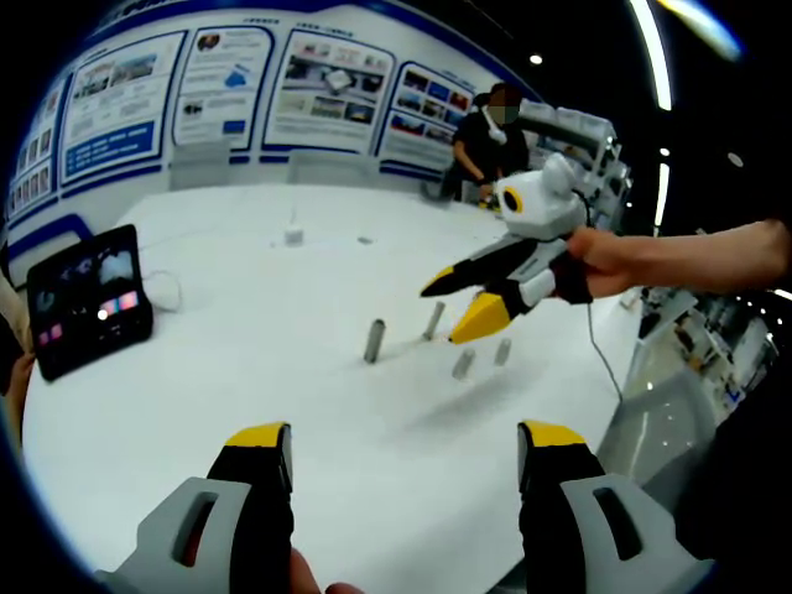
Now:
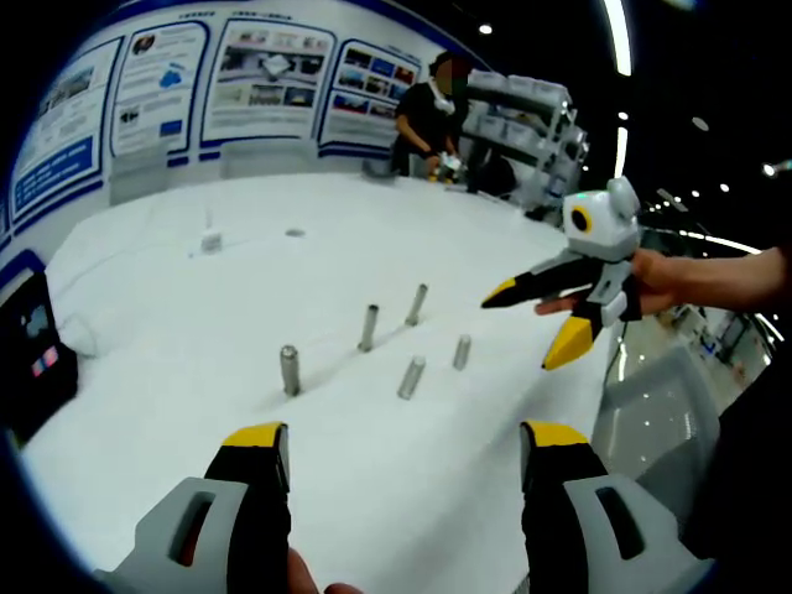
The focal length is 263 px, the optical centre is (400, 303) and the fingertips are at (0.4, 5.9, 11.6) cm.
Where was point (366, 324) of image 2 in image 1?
[433, 317]
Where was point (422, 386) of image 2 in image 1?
[471, 371]
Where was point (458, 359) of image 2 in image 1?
[500, 357]
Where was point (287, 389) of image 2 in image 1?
[367, 356]
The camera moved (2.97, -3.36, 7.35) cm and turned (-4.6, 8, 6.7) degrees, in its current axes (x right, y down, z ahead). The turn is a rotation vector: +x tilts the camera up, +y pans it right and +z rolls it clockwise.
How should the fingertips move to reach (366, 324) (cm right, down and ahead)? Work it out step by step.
Match in image 1: (433, 317)
Lens distortion: small
With the camera's turn undone = (433, 317) rotated by (4.6, -8, -6.7) degrees = (396, 294)
Shift in x = 396 - 366 = 30 px
Pixels from centre = 396 - 400 = -4 px
Depth = (focal length × move right - pixels from centre × move ahead) / shift = (263 × 2.97 - (-4) × 7.35) / 30 = (781.11 - (-29.4)) / 30 = 810.51 / 30 = 27.0 cm
Right of the camera = (x - centre x) × depth / focal length = (366 - 400) × 27.0 / 263 = -3.5 cm
Down from the camera = (y - centre y) × depth / focal length = (324 - 303) × 27.0 / 263 = 2.2 cm
From the fingertips = (right, down, depth) - fingertips = (-3.5, 2.2, 27.0) - (0.4, 5.9, 11.6) = (-3.9, -3.7, 15.4) cm
Between the fingers? no
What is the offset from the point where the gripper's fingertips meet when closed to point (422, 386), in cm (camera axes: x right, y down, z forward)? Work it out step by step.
Match in image 1: (471, 371)
Lens distortion: small
With the camera's turn undone = (471, 371) rotated by (4.6, -8, -6.7) degrees = (438, 341)
Shift in y = 341 - 386 = -45 px
Pixels from centre = 341 - 303 = 38 px
Depth = (focal length × move down - pixels from centre × move ahead) / shift = (263 × (-3.36) - 38 × 7.35) / (-45) = (-883.68 - 279.3) / (-45) = -1162.98 / (-45) = 25.8 cm
Right of the camera ≈ 2.2 cm
Down from the camera ≈ 8.4 cm
From the fingertips = (right, down, depth) - fingertips = (2.2, 8.4, 25.8) - (0.4, 5.9, 11.6) = (1.8, 2.5, 14.2) cm
Between the fingers? no
